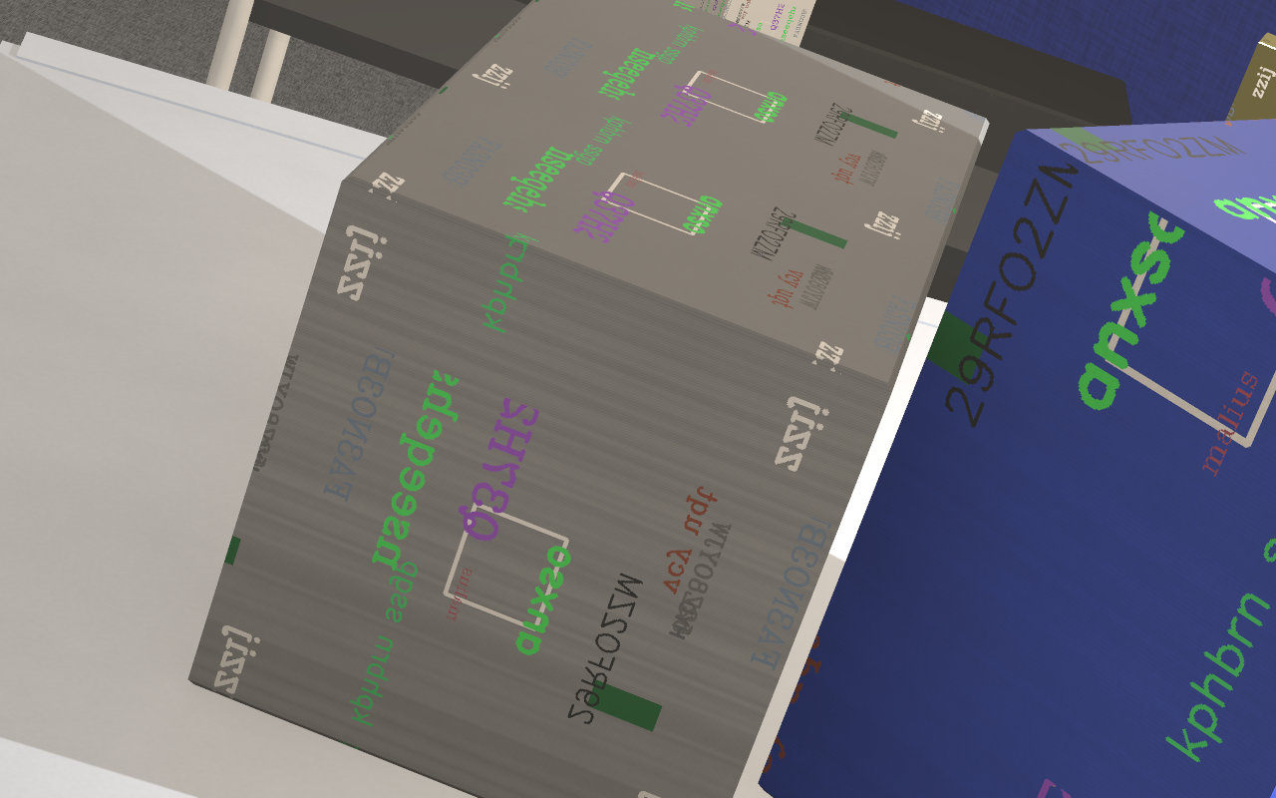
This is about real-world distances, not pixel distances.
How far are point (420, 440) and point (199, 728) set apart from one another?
0.150ft

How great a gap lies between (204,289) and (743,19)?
150.4cm

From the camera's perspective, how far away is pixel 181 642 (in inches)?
15.80

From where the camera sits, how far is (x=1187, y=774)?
37.1 centimetres

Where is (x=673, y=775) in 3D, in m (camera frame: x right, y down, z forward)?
(0.004, 0.046, 0.383)

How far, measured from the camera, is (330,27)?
6.565 feet

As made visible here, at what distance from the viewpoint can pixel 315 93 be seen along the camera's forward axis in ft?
14.31

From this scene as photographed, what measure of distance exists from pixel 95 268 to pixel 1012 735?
183mm

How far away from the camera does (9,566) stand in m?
0.41

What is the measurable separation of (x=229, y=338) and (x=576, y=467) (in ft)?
0.43

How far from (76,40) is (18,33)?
0.08 m

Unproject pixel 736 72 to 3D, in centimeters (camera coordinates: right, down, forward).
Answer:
(1.4, -4.7, 45.5)

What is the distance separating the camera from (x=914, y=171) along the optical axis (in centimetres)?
44.0

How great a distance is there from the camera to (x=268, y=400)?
1.557 feet

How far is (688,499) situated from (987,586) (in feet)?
0.14

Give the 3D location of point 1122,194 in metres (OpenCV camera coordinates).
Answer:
(0.057, -0.024, 0.370)

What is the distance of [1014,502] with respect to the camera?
0.38m

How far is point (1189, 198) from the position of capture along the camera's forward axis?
37.5 cm
